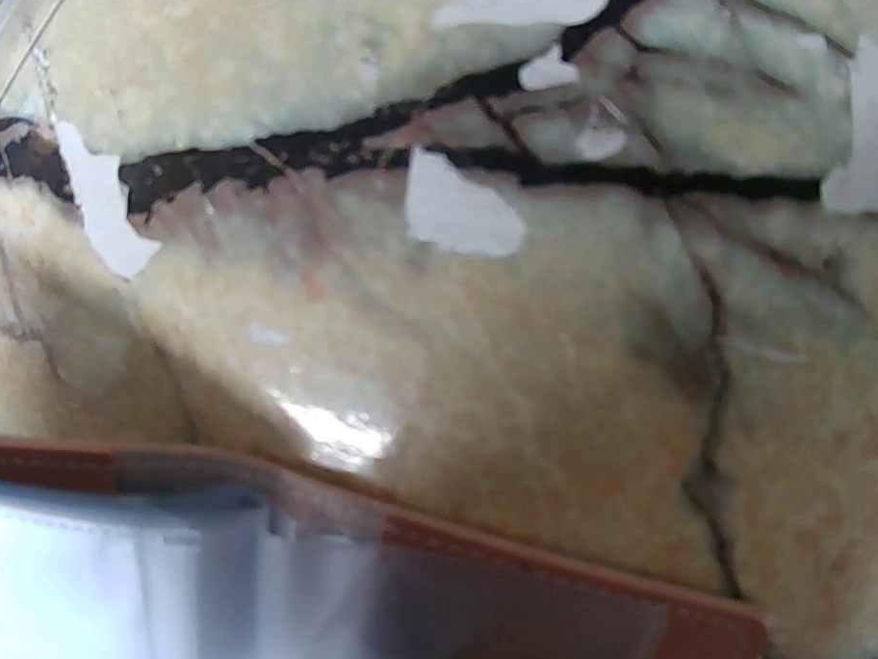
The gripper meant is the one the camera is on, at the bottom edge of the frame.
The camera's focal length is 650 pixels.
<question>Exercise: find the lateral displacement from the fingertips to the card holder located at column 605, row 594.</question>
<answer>2.6cm right.</answer>
